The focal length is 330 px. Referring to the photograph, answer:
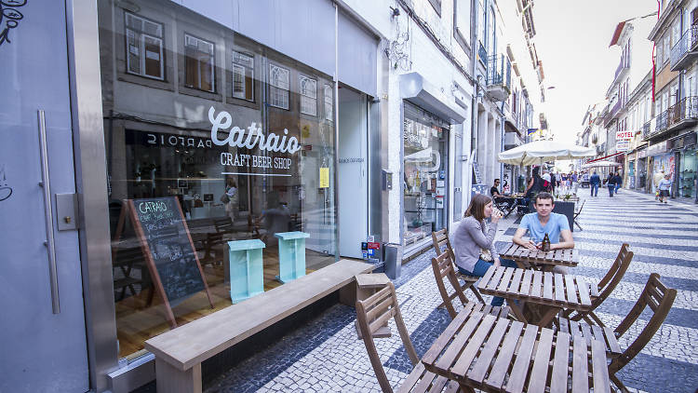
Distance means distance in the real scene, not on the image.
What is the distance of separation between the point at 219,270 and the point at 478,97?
416 inches

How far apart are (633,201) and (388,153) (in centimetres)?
1999

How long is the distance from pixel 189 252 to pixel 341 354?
1.75m

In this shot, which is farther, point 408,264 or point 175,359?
point 408,264

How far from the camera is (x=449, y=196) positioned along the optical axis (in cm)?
895

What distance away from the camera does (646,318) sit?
139 inches

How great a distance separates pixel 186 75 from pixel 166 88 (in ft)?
0.77

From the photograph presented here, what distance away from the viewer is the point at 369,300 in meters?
1.90

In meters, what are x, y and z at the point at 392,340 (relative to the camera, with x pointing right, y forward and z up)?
(0.42, 3.21, -1.41)

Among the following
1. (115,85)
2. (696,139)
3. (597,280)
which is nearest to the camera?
(115,85)

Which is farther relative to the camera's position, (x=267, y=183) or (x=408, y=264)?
(x=408, y=264)

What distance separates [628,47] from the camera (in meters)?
34.4

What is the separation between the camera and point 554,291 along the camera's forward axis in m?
2.58

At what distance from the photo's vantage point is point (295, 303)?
288cm

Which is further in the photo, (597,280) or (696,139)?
(696,139)

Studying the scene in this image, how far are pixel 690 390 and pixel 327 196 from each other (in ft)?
13.0

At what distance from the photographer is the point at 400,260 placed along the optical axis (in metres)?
5.13

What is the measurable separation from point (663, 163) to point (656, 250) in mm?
22992

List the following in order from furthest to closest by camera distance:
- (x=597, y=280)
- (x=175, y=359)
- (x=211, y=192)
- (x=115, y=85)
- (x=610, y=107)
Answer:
1. (x=610, y=107)
2. (x=597, y=280)
3. (x=211, y=192)
4. (x=115, y=85)
5. (x=175, y=359)

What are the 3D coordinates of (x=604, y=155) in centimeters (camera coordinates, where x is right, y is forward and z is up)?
(3738, 4794, 606)

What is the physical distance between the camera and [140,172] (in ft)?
9.75

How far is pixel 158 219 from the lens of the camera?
3.01 meters

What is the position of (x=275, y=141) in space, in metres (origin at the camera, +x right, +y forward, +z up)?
(-0.88, 3.91, 0.66)
